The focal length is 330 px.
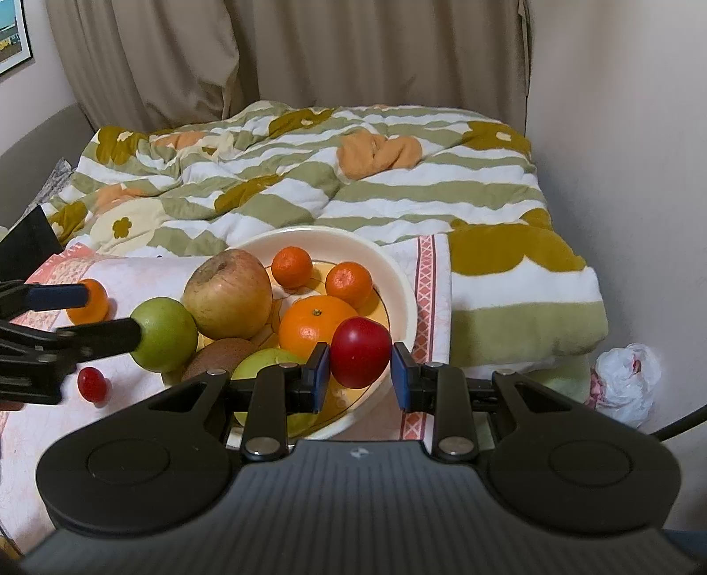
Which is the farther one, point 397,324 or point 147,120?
point 147,120

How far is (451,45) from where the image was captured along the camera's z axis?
1.019 metres

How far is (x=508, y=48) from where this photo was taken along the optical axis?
35.78 inches

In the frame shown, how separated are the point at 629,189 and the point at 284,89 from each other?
1.290 metres

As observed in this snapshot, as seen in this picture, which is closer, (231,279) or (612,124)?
(231,279)

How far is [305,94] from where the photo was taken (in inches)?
49.65

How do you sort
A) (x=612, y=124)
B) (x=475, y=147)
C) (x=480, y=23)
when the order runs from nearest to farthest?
(x=612, y=124)
(x=475, y=147)
(x=480, y=23)

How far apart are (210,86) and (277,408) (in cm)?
144.8

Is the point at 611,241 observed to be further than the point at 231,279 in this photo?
Yes

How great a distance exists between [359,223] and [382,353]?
0.529 m

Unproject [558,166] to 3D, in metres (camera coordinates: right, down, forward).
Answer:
(0.602, -0.314, 0.821)

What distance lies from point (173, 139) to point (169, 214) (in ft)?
1.514

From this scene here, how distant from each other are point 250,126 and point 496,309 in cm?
100.9

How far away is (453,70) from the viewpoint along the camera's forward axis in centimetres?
110.3

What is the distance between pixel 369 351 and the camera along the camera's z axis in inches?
5.24

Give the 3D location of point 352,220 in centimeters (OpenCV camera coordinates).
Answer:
(-1.0, -10.3, 66.5)

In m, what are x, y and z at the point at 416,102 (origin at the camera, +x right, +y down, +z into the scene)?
(0.241, -0.692, 1.211)

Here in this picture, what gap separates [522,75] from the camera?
925mm

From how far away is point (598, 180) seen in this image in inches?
23.81

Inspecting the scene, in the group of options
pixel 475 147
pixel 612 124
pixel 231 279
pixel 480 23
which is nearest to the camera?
pixel 231 279

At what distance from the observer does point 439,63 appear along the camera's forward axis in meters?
1.075

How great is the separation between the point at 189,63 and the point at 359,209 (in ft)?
3.461

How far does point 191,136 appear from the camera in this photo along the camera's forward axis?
1025 mm
